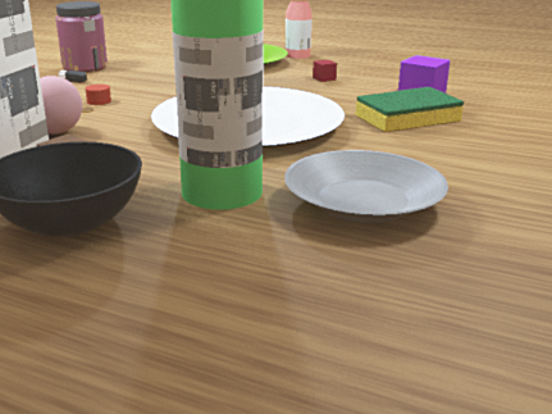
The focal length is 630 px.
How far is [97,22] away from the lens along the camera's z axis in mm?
977

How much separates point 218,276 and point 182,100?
6.31 inches

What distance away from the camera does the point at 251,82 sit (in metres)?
0.524

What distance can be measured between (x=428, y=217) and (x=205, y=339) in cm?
24.5

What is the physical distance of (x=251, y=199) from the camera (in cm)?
57.0

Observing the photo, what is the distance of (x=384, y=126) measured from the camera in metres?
0.745

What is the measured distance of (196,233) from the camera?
0.519 meters

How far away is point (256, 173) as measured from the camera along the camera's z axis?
22.28 inches

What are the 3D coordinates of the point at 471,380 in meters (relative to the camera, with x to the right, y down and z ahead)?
(0.111, 0.098, 0.368)

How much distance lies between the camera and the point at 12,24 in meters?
0.617

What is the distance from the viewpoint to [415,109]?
2.461 feet

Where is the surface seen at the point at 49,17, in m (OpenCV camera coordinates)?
(-0.540, -0.452, 1.479)

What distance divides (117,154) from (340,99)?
39.6 cm
